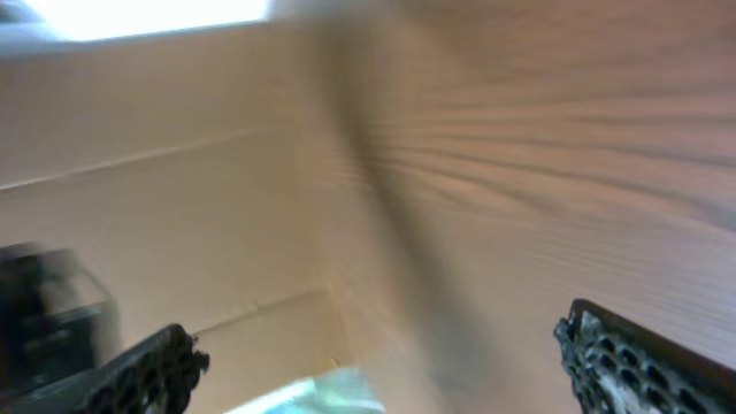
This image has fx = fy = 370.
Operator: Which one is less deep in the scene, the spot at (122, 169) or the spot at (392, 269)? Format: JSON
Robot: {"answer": "spot at (392, 269)"}
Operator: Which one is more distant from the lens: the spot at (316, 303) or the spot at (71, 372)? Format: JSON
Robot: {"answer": "spot at (316, 303)"}
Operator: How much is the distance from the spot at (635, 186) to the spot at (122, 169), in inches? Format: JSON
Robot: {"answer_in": 31.6}
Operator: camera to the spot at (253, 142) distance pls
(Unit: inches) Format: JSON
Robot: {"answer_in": 30.9}
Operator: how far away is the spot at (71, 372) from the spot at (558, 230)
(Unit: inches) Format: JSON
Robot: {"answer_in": 12.8}
